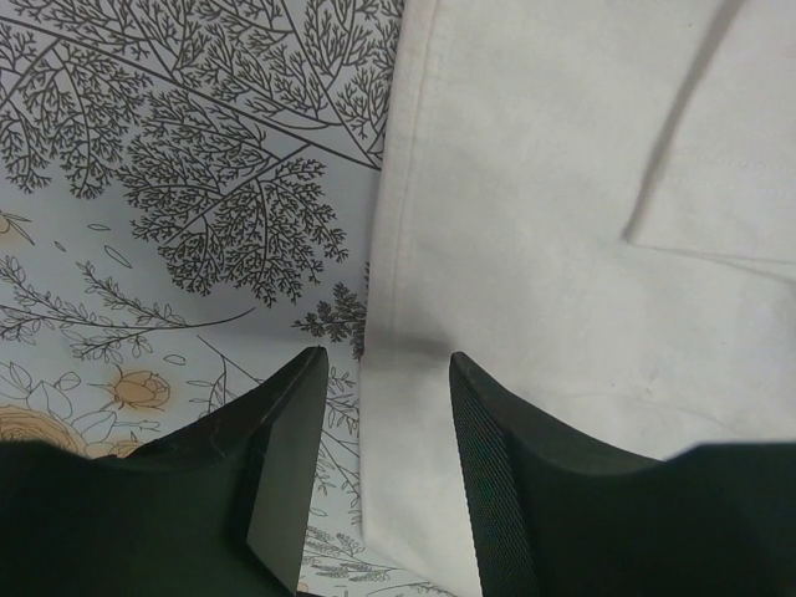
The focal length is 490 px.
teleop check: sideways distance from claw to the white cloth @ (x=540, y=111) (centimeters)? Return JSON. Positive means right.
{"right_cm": 3.9}

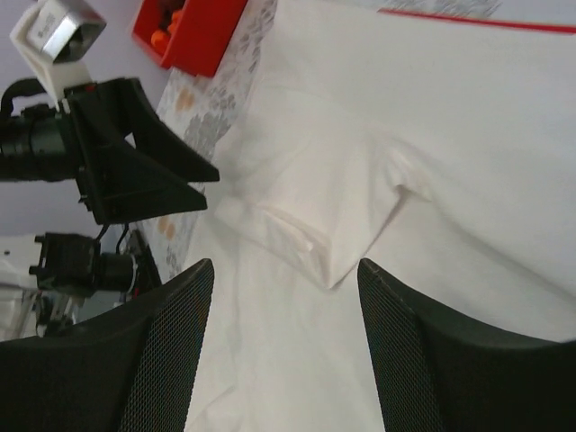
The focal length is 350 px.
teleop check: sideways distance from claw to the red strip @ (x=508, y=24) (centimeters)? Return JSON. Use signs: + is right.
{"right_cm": 13.5}

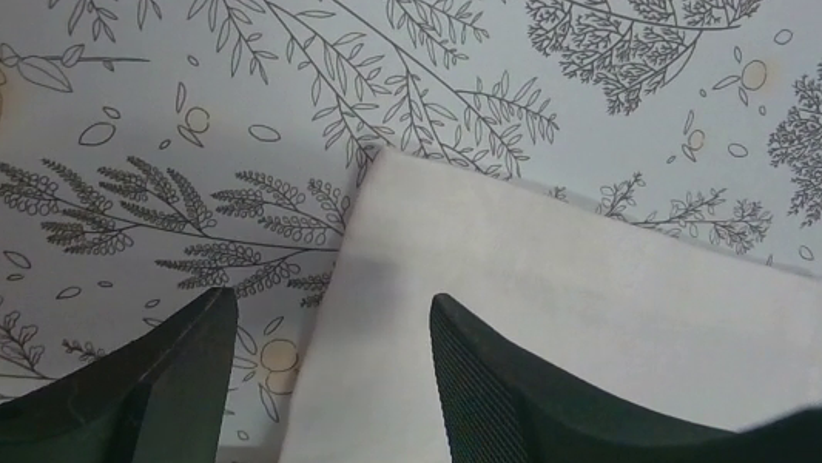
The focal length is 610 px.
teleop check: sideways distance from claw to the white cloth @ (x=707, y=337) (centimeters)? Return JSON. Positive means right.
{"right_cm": 12.7}

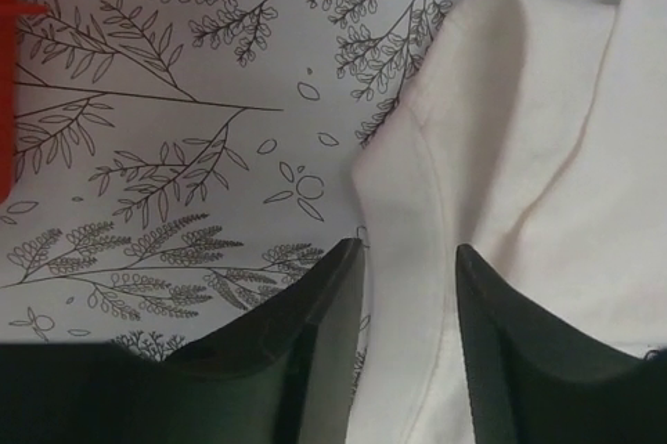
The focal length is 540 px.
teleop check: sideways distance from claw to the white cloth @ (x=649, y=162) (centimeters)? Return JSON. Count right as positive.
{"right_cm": 7.6}

